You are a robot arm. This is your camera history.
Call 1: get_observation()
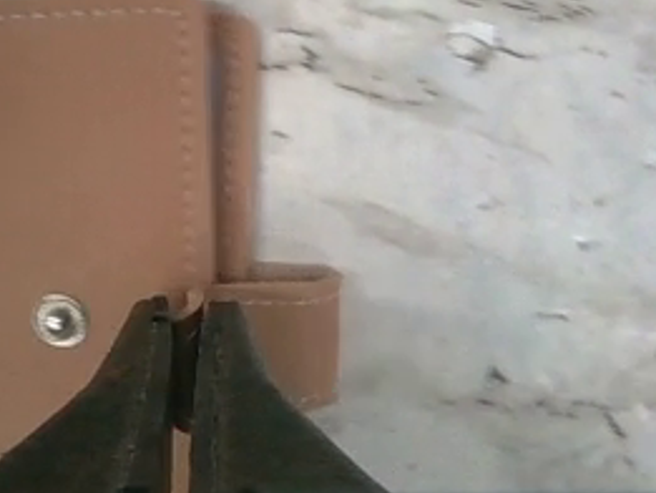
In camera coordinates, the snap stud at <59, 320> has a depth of 156 millimeters.
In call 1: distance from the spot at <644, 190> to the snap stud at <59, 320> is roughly 96 millimeters
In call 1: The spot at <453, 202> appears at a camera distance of 164 millimeters.
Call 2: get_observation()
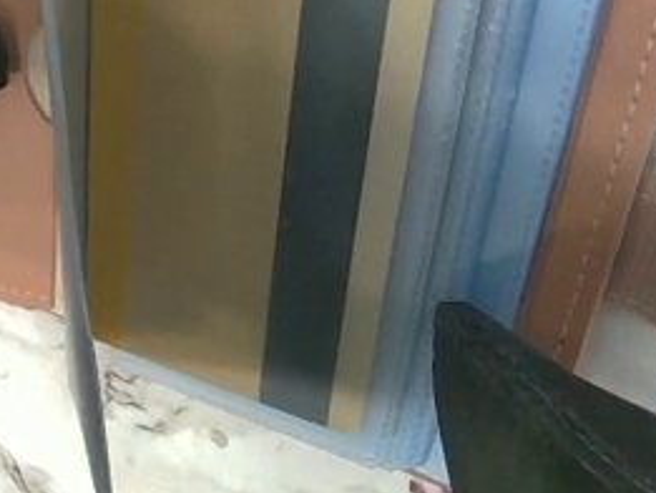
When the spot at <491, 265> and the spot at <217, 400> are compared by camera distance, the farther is the spot at <217, 400>.
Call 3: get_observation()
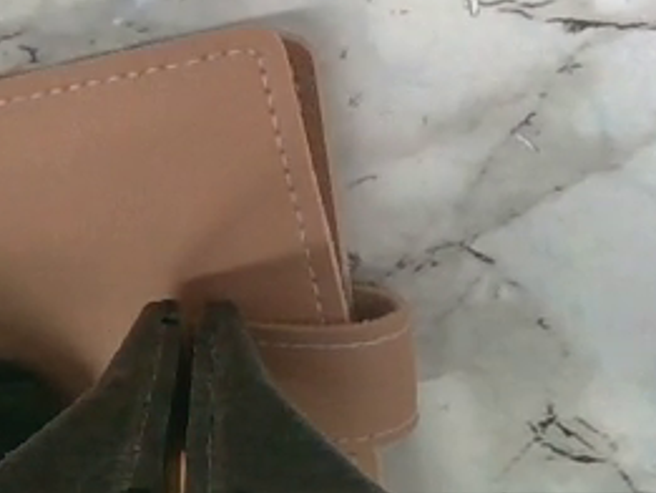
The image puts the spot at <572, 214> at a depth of 154 millimeters.
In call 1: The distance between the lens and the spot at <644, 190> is 161 millimeters.
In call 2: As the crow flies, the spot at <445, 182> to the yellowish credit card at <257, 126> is 29 millimeters.
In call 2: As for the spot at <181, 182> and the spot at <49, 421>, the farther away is the spot at <49, 421>.
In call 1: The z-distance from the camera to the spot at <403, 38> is 157 millimeters.
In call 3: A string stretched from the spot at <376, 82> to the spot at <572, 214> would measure 36 millimeters.
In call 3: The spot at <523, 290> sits 160 millimeters from the camera.
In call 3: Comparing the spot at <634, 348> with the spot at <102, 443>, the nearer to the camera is the spot at <102, 443>.
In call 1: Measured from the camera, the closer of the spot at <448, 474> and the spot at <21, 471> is the spot at <21, 471>.
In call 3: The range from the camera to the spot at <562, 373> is 164 millimeters.
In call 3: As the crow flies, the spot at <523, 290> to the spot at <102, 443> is 87 millimeters.
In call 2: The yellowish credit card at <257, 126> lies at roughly 149 millimeters from the camera.
